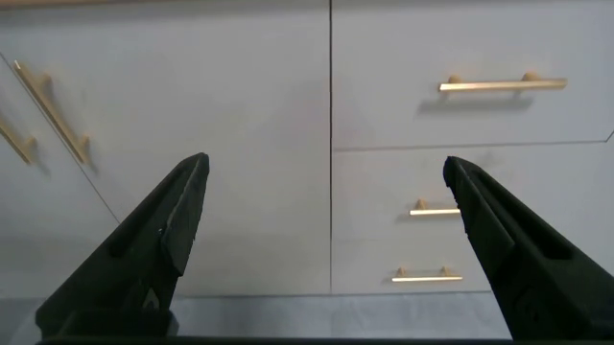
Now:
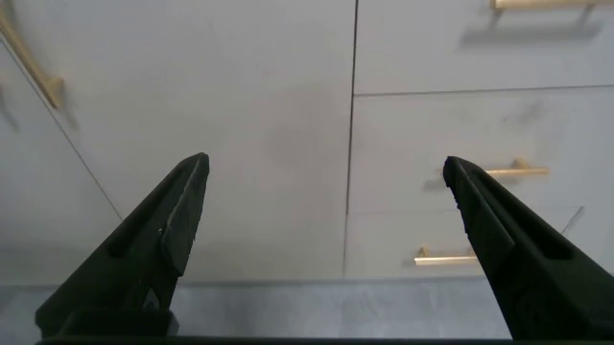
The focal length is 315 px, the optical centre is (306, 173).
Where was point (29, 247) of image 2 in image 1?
[51, 267]
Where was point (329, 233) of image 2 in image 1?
[316, 256]
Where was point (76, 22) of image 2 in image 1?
[103, 97]
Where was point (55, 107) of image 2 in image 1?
[82, 161]
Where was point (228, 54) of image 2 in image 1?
[227, 120]
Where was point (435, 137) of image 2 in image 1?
[403, 182]
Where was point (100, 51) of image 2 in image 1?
[121, 117]
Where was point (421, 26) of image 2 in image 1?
[385, 101]
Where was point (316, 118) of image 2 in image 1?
[301, 167]
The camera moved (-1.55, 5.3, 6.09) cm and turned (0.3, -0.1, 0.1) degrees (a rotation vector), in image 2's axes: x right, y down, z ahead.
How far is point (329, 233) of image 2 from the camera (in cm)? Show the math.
In image 1: (316, 256)
Lens distortion: small
Corrected for the turn = (316, 256) rotated by (-0.3, 0.1, -0.1) degrees = (317, 258)
Shift in y = 258 - 233 = 25 px
Pixels from centre = 258 - 173 = 85 px
Depth = (focal length × move down - pixels from centre × move ahead) / shift = (315 × 5.3 - 85 × 6.09) / 25 = (1669.5 - 517.65) / 25 = 1151.85 / 25 = 46.1 cm
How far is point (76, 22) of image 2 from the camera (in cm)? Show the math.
In image 1: (103, 97)
Lens distortion: small
Corrected for the turn = (103, 97) rotated by (-0.3, 0.1, -0.1) degrees = (104, 99)
Shift in y = 99 - 22 = 77 px
Pixels from centre = 99 - 173 = -74 px
Depth = (focal length × move down - pixels from centre × move ahead) / shift = (315 × 5.3 - (-74) × 6.09) / 77 = (1669.5 - (-450.66)) / 77 = 2120.16 / 77 = 27.5 cm
